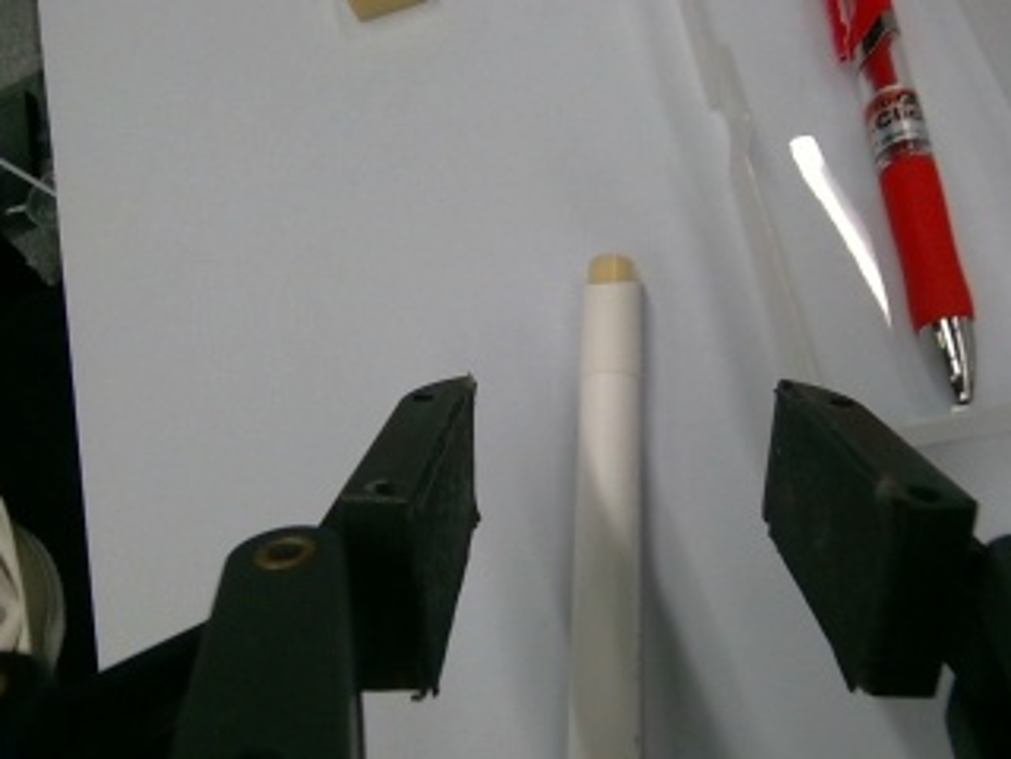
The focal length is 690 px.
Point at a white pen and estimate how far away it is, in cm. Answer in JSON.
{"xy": [605, 589], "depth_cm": 12.7}
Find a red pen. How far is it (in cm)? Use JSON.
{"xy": [864, 30], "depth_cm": 16.1}
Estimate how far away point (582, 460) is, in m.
0.137
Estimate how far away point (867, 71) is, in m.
0.158
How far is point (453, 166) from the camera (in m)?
0.179
